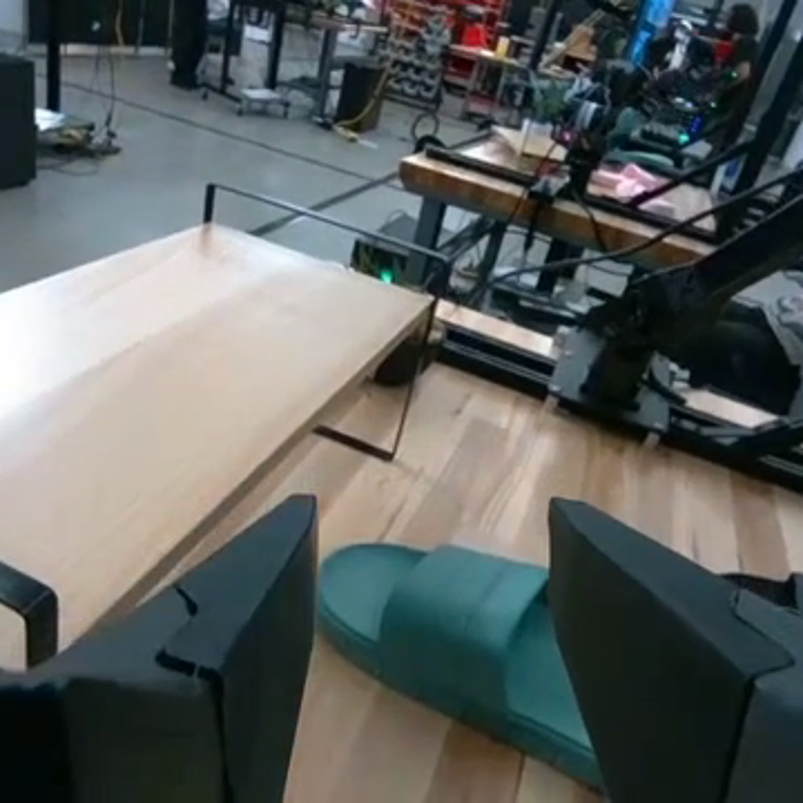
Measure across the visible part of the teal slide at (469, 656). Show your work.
Actual size ≈ 9.8 cm
Opposite edges: (442, 712), (516, 562)
Size in the image = sqrt((516 - 442)^2 + (712 - 562)^2) = 167 px
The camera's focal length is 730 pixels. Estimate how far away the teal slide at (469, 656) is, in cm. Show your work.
Depth = focal length * actual size / size in the image = 730 * 9.8 / 167 = 42.8 cm
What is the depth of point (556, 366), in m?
0.806
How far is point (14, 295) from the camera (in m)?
0.414
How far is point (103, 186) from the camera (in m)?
3.672
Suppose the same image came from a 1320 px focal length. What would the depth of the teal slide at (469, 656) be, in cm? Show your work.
Depth = focal length * actual size / size in the image = 1320 * 9.8 / 167 = 77.5 cm
